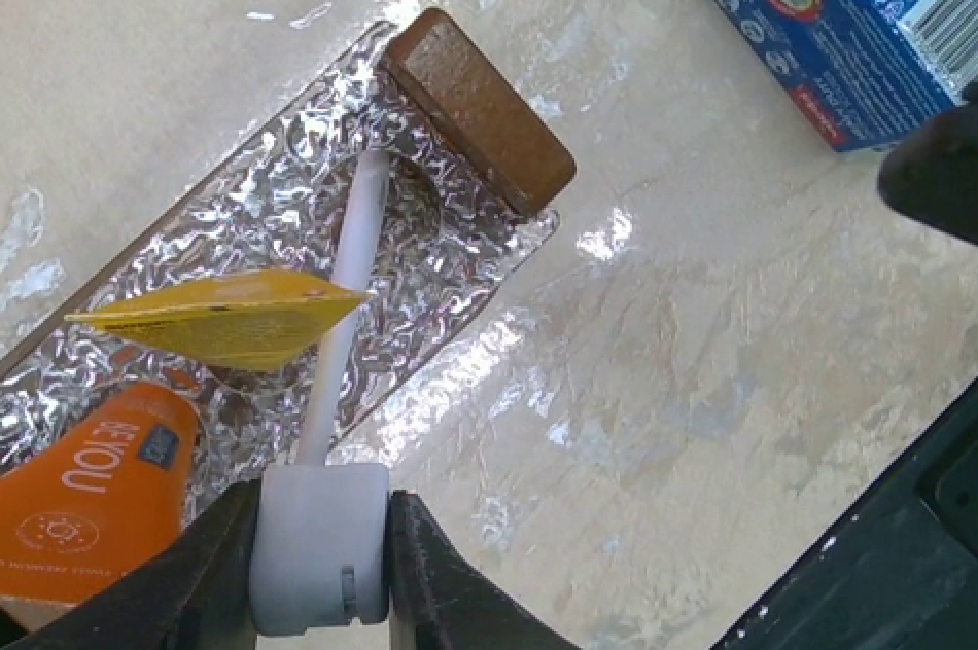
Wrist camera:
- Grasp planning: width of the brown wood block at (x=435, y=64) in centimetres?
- 2.1 cm
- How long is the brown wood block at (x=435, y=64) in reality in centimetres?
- 5.8 cm
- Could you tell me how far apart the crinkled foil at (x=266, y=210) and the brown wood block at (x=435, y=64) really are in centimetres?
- 5.8 cm
